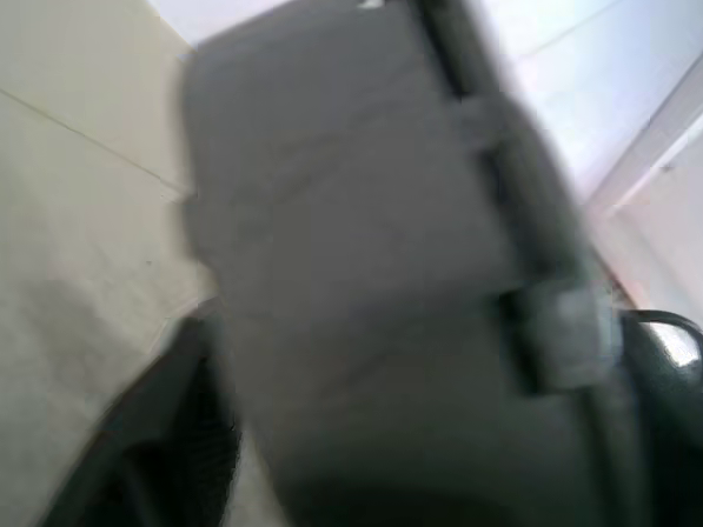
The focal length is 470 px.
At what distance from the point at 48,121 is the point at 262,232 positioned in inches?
10.70

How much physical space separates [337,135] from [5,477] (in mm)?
159

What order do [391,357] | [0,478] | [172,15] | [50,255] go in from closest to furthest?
[391,357] < [0,478] < [50,255] < [172,15]

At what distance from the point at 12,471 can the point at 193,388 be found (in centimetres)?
12.5

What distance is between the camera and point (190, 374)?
2.75 inches

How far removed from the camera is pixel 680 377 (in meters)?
0.07

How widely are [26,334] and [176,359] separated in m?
0.14

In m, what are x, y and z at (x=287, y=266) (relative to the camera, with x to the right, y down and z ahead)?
(-0.008, 0.000, 0.061)

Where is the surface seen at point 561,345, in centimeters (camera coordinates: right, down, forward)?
(2.8, 1.1, 6.2)

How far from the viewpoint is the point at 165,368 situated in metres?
0.07

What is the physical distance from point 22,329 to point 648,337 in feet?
0.67

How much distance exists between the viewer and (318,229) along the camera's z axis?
61 millimetres

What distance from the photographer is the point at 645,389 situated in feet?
0.22

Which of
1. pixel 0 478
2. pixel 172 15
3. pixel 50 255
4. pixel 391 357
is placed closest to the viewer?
pixel 391 357

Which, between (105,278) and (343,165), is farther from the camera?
(105,278)

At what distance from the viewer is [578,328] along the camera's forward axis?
6.2 cm

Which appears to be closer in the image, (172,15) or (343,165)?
(343,165)

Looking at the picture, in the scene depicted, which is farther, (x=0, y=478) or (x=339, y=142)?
(x=0, y=478)

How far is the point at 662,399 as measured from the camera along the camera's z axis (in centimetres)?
6.4

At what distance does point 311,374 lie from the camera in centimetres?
6.1

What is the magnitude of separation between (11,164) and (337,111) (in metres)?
0.23

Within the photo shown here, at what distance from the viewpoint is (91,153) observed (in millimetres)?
288

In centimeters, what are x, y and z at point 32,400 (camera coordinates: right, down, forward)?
(-11.6, 5.0, 16.5)
